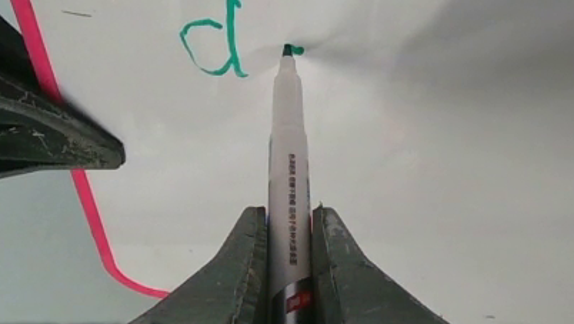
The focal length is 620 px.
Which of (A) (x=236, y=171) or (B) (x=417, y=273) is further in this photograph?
(B) (x=417, y=273)

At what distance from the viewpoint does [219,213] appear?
0.848ft

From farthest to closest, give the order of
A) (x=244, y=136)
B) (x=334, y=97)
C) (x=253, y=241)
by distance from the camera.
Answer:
(x=244, y=136) → (x=334, y=97) → (x=253, y=241)

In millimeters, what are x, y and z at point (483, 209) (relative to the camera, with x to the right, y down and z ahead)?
(73, 17, 226)

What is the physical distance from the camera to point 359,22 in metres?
0.172

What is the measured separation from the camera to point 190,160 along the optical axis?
0.772 ft

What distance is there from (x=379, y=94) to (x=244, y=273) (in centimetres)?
10.4

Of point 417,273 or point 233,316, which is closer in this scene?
point 233,316

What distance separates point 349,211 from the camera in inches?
9.51

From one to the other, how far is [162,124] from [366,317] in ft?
0.502

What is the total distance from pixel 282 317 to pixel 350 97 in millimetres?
97

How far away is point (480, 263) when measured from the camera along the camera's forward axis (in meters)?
0.253

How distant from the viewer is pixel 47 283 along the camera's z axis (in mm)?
348

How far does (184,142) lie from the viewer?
0.227m

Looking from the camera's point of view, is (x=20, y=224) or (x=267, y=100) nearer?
(x=267, y=100)

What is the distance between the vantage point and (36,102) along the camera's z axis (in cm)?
21.1

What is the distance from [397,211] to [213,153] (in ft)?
0.242

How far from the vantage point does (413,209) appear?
23.3 cm

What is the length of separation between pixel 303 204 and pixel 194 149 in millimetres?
97

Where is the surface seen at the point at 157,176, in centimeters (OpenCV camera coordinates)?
(-5.2, 0.6, 24.6)

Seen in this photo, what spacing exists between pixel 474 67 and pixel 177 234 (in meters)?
0.155

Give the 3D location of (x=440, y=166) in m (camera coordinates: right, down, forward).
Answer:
(0.053, 0.001, 0.213)

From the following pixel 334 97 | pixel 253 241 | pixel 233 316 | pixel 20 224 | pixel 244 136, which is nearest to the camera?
pixel 233 316
